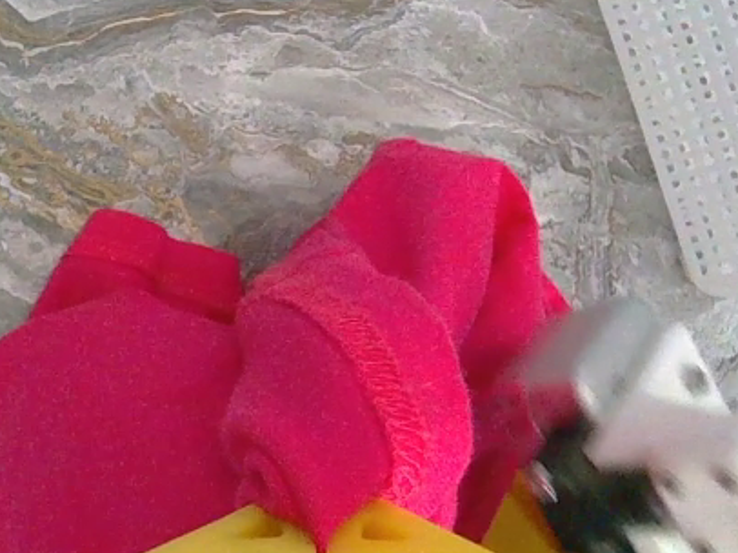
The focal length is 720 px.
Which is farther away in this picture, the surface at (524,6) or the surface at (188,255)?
surface at (524,6)
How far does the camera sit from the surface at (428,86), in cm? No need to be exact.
37
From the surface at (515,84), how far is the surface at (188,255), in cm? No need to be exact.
23
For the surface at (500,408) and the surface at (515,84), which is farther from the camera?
surface at (515,84)
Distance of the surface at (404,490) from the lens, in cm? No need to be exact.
9
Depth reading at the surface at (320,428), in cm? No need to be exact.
9
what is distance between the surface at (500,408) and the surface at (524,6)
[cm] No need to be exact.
33
